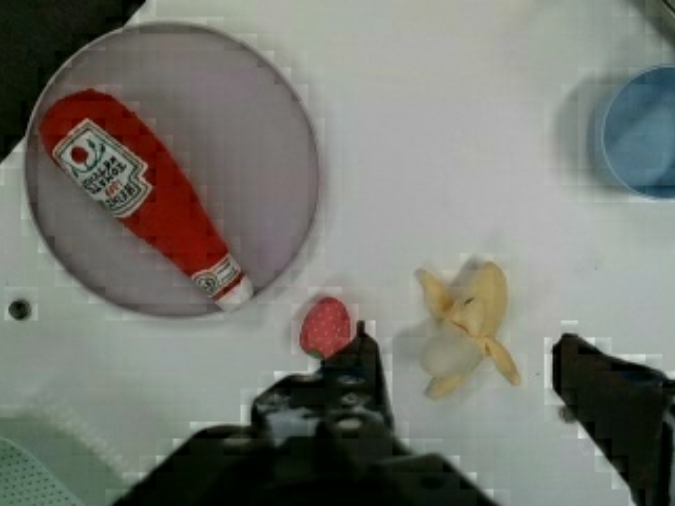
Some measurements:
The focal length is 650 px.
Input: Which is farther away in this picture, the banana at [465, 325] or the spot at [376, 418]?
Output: the banana at [465, 325]
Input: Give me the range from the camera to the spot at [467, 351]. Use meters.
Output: 0.564 meters
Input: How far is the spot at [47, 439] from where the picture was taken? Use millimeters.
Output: 561 millimeters
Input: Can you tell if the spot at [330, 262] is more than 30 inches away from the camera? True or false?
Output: false
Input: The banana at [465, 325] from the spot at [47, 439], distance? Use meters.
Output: 0.369 meters
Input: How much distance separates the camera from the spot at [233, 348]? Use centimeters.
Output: 57.0 centimeters
